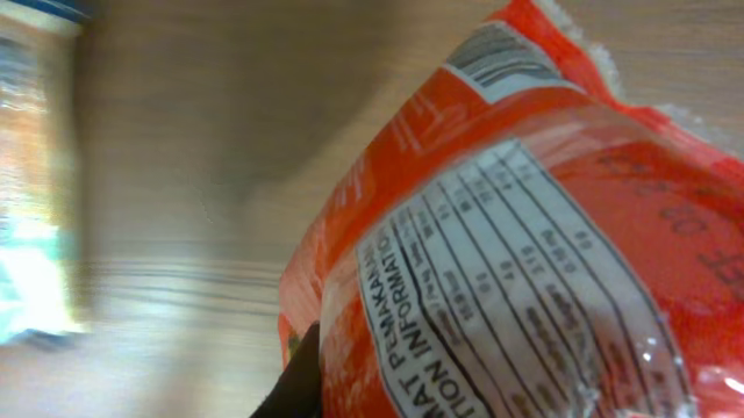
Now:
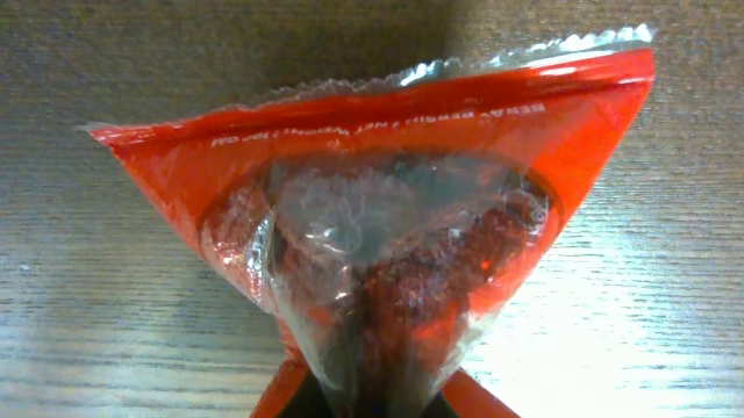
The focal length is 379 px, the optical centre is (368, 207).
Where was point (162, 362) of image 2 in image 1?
[258, 284]
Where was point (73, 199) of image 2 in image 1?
[213, 180]
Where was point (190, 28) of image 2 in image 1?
[275, 81]
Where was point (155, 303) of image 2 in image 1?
[254, 244]
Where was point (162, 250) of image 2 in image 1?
[259, 210]
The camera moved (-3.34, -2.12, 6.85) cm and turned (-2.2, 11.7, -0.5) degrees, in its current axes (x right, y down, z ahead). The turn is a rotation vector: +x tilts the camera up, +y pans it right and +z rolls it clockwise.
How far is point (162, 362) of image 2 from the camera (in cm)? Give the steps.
Same point in image 1: (258, 284)
Lens distortion: small
Without the rotation = (258, 284) rotated by (2.2, -11.7, 0.5) degrees = (168, 273)
Parallax in y = 273 - 362 = -89 px
Pixels from centre = 273 - 207 = 66 px
Depth = (focal length * move down - pixels from centre * move ahead) / parallax = (379 * (-2.12) - 66 * 6.85) / (-89) = (-803.48 - 452.1) / (-89) = -1255.58 / (-89) = 14.1 cm
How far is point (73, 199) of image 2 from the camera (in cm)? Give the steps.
Same point in image 1: (213, 180)
Lens distortion: small
Without the rotation = (213, 180) rotated by (2.2, -11.7, 0.5) degrees = (112, 159)
Parallax in y = 159 - 199 = -40 px
Pixels from centre = 159 - 207 = -48 px
Depth = (focal length * move down - pixels from centre * move ahead) / parallax = (379 * (-2.12) - (-48) * 6.85) / (-40) = (-803.48 - (-328.8)) / (-40) = -474.68 / (-40) = 11.9 cm
